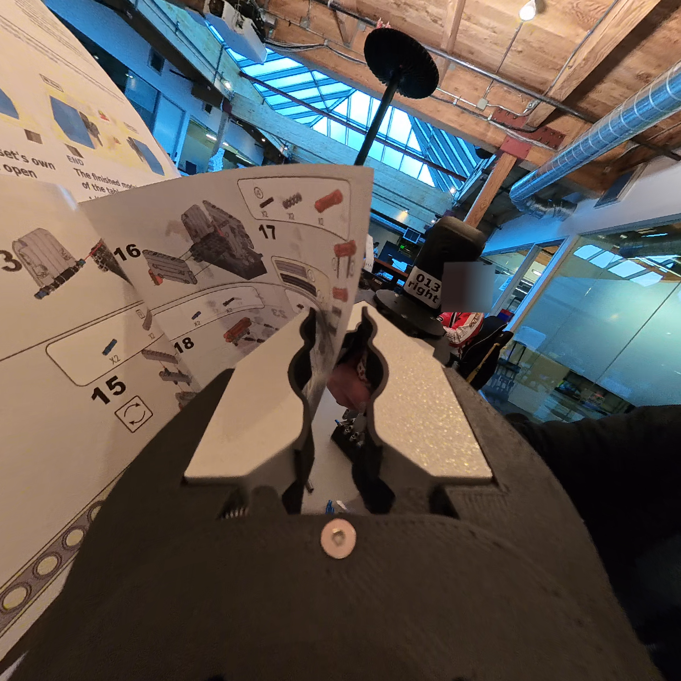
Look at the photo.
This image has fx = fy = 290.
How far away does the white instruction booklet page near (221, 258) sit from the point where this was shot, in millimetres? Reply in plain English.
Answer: From the lens, the white instruction booklet page near (221, 258) is about 147 mm away.
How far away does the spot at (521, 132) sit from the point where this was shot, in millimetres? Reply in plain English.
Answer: From the lens, the spot at (521, 132) is about 3510 mm away.
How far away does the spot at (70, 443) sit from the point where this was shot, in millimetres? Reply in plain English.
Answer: From the lens, the spot at (70, 443) is about 103 mm away.
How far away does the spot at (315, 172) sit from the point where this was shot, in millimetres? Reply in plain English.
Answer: From the lens, the spot at (315, 172) is about 102 mm away.
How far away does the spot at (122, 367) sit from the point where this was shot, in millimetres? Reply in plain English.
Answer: From the lens, the spot at (122, 367) is about 129 mm away.
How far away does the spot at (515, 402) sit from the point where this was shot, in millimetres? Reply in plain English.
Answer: From the lens, the spot at (515, 402) is about 4042 mm away.
